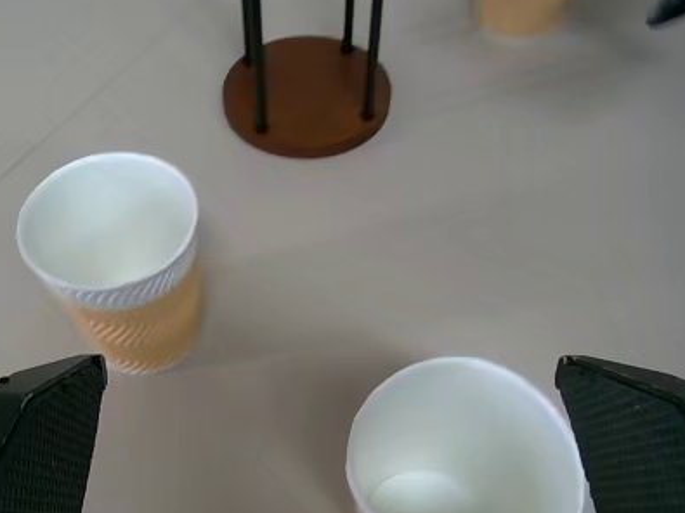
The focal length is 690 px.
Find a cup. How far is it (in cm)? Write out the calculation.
Pixel: (108, 226)
Edge pixels: (103, 155), (117, 368)
Span in pixels = sqrt((117 - 103)^2 + (368 - 155)^2) = 213 px
Real span ≈ 9.6 cm
Depth = focal length * real span / span in pixels = 690 * 9.6 / 213 = 31.1 cm
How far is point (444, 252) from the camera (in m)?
0.366
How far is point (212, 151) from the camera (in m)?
0.417
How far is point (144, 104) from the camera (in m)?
0.444
